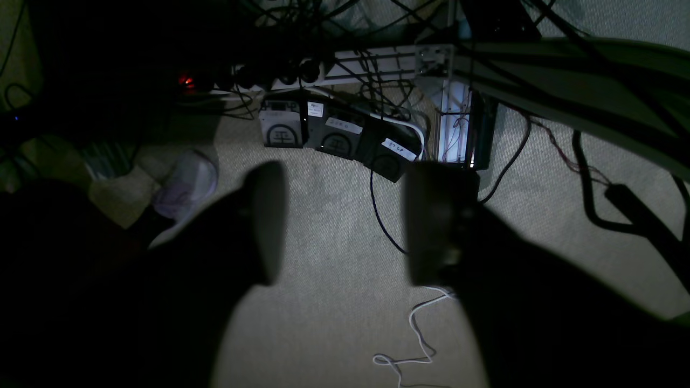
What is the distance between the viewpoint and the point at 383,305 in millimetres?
645

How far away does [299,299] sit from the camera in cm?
65.7

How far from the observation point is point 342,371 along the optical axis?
768 millimetres

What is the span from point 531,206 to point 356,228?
0.310 meters

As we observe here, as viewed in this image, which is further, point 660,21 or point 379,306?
point 379,306

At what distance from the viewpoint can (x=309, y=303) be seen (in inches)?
25.98

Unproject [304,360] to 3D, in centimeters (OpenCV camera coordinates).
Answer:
(-11.9, 42.4, 75.9)

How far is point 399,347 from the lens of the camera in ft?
2.311

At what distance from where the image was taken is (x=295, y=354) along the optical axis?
2.469ft

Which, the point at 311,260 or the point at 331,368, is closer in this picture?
the point at 311,260

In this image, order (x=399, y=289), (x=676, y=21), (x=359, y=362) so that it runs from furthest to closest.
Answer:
(x=359, y=362) > (x=399, y=289) > (x=676, y=21)

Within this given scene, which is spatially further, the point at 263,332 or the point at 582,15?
the point at 263,332

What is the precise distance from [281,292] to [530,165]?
54.8cm

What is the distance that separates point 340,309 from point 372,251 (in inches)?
7.02

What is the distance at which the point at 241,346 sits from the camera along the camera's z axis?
2.470 feet

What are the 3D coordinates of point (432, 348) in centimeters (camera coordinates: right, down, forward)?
(19.2, 35.8, 68.8)

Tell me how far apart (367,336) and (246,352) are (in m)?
0.329

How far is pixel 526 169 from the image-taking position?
476 millimetres

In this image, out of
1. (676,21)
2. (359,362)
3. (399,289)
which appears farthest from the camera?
(359,362)

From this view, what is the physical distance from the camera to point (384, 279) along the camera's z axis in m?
0.610

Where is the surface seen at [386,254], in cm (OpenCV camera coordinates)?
(7.1, 11.3, 57.9)

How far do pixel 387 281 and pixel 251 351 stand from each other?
431 millimetres

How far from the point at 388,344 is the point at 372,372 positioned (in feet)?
0.391
